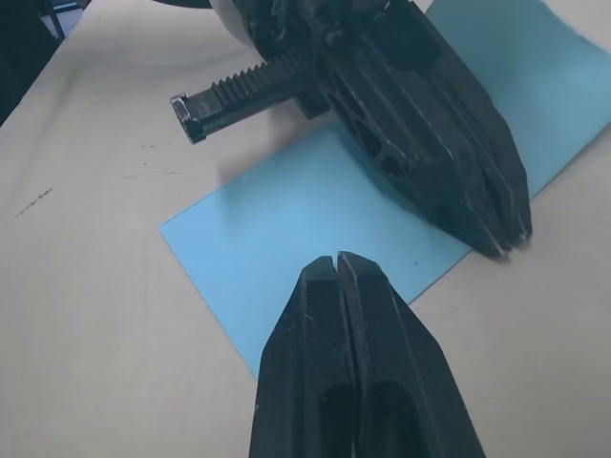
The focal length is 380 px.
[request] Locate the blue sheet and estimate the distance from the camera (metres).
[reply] (305, 224), 0.117 metres
